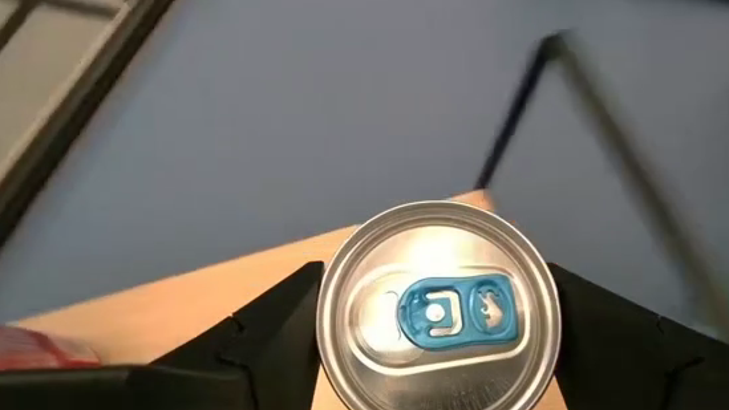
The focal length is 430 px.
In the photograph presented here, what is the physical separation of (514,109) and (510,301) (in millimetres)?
318

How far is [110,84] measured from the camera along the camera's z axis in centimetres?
40.0

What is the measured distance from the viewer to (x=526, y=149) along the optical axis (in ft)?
1.199

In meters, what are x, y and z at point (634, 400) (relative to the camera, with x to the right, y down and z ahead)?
(0.044, 0.032, 0.066)

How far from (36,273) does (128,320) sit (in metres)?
0.122

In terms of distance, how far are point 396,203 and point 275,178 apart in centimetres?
10.4

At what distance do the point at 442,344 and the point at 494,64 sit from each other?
0.364m

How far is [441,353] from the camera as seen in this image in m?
0.099

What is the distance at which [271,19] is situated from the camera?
44.0cm

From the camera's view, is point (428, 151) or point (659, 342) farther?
point (428, 151)

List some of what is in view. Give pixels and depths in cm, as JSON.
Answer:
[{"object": "can", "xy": [437, 313], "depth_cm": 10.3}]

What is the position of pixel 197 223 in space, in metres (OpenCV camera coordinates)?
(-0.133, 0.015, 0.351)

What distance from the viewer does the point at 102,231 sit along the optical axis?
0.352 m

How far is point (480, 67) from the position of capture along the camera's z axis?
40.3 cm

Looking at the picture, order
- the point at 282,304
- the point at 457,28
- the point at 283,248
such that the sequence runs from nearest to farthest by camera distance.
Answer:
the point at 282,304 → the point at 283,248 → the point at 457,28

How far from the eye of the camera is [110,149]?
0.385 meters

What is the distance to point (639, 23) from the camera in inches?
16.41

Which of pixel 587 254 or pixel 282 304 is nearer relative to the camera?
pixel 282 304
